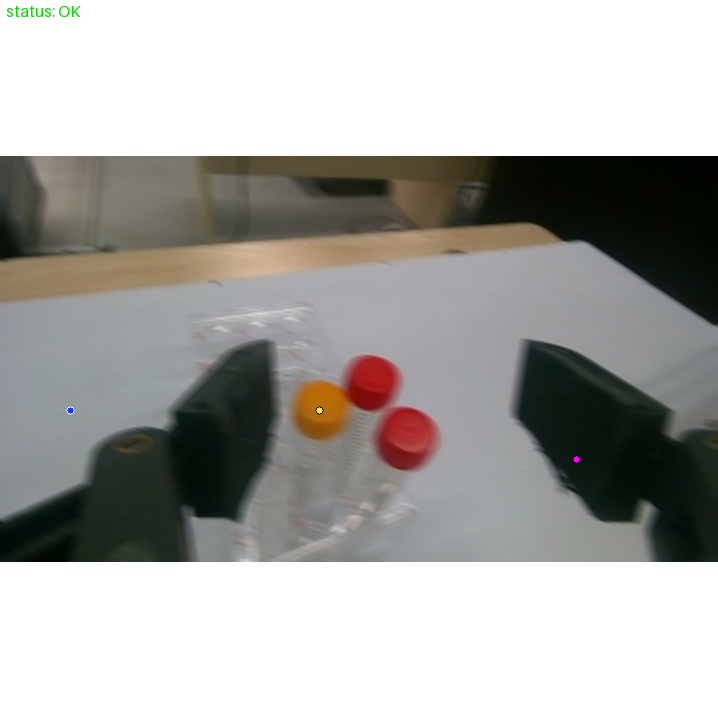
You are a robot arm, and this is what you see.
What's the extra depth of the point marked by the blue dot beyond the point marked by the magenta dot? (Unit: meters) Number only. 0.168
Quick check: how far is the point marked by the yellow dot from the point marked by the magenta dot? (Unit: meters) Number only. 0.085
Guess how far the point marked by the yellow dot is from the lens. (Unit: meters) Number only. 0.137
